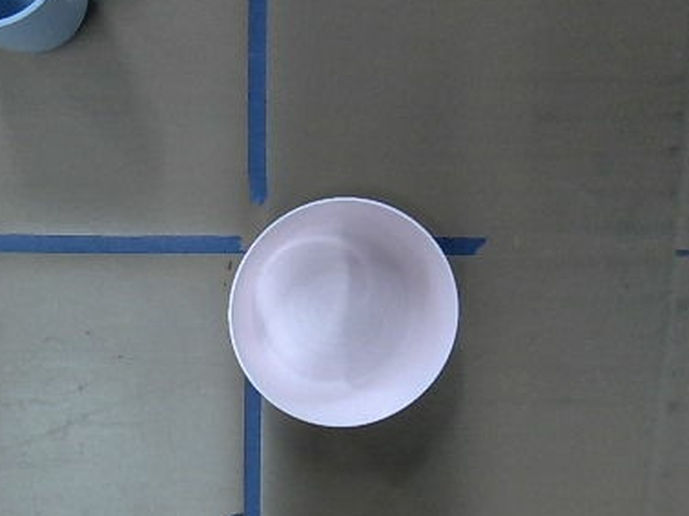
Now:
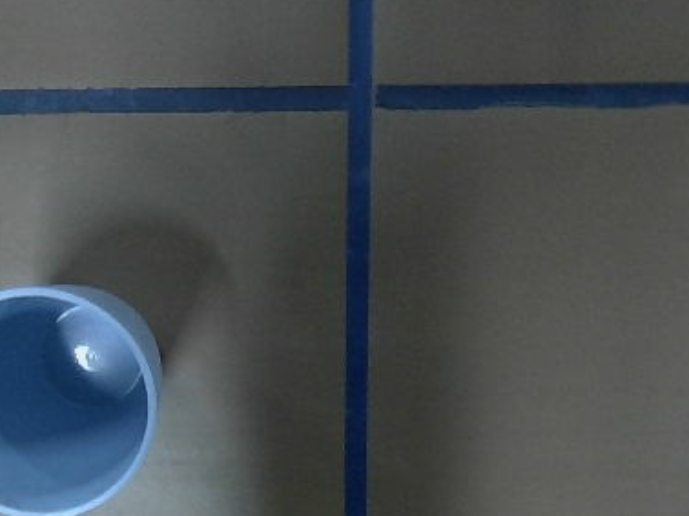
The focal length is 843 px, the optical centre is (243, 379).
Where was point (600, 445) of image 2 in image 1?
[461, 88]
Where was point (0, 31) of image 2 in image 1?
out of view
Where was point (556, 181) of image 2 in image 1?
out of view
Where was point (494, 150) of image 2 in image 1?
out of view
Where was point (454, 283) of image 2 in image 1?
out of view
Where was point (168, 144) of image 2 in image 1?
out of view
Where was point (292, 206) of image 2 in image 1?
out of view
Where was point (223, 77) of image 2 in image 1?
out of view
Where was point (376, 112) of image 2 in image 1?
out of view
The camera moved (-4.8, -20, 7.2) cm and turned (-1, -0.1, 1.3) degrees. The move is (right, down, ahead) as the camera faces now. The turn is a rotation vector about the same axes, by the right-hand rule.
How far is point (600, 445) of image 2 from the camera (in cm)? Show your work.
Same point in image 1: (461, 88)
Lens distortion: small
Corrected for the turn = (461, 88) rotated by (1, 0.1, -1.3) degrees = (457, 66)
Shift in y = 66 − 445 = -379 px
Pixels from centre = 66 − 379 = -313 px
Depth = (focal length × move down − pixels from centre × move ahead) / shift = (843 × (-20) − (-313) × 7.2) / (-379) = (-16860 − (-2253.6)) / (-379) = -14606.4 / (-379) = 38.5 cm
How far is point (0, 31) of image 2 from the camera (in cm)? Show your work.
Same point in image 1: out of view, so can't triangulate
Estimated depth ≈ 35.2 cm
